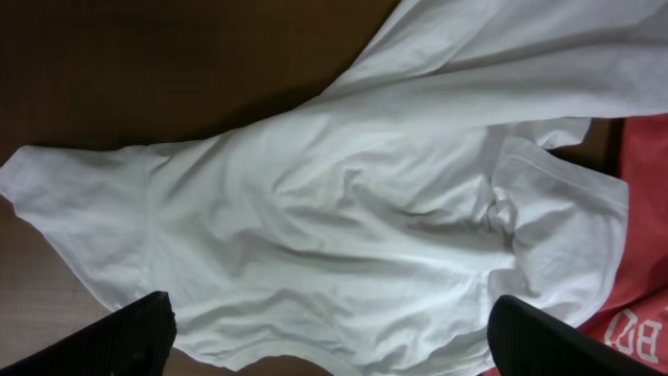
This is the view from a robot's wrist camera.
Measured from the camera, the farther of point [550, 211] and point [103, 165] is point [103, 165].
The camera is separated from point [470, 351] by 13.7 inches.
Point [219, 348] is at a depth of 14.8 inches.
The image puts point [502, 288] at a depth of 13.1 inches.
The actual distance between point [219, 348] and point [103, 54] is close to 13.5 inches.
